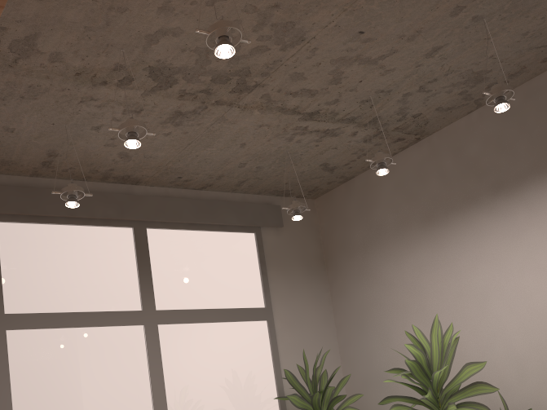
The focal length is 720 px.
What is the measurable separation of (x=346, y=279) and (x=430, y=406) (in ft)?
5.69

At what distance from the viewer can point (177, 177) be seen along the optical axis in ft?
16.7

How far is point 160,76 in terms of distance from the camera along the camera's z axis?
3.74 meters

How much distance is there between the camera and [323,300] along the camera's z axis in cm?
575

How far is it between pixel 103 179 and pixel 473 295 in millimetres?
2567

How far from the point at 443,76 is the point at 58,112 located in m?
2.14

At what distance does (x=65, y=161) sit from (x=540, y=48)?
2828mm

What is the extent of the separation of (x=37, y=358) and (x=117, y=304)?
66 centimetres

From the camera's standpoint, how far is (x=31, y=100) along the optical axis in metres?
3.76

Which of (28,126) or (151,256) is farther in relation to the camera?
(151,256)

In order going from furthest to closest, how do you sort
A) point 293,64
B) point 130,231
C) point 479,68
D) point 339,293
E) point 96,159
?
point 339,293
point 130,231
point 96,159
point 479,68
point 293,64

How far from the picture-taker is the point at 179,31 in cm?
339

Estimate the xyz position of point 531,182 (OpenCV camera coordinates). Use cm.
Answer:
(152, -12, 439)

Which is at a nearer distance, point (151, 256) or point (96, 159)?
point (96, 159)

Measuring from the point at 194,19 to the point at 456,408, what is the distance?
2273 millimetres

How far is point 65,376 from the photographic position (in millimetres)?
4359

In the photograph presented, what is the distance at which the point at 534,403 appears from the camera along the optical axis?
13.8 feet

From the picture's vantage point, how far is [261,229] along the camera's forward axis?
5.63 meters

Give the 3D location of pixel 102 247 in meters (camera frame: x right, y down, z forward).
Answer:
(-1.15, 0.28, 4.81)

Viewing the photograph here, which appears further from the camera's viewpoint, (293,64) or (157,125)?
(157,125)

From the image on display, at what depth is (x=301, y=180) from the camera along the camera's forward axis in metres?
5.55

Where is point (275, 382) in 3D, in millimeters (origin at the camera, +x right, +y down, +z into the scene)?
(20, 1312, 5225)

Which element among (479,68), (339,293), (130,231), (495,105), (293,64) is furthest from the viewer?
(339,293)
